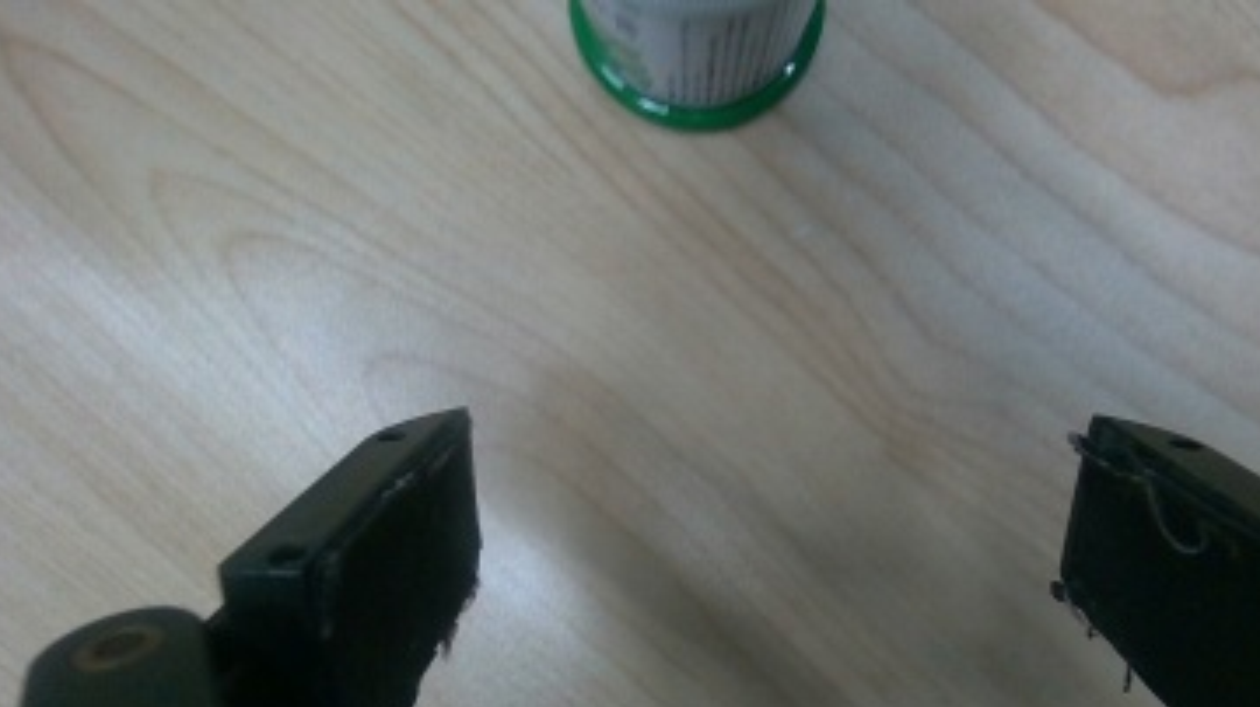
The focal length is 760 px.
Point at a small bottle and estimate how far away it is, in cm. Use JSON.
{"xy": [698, 61], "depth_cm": 9.9}
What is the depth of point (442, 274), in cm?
12.1
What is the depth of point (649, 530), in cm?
12.4
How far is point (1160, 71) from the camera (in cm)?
12.1
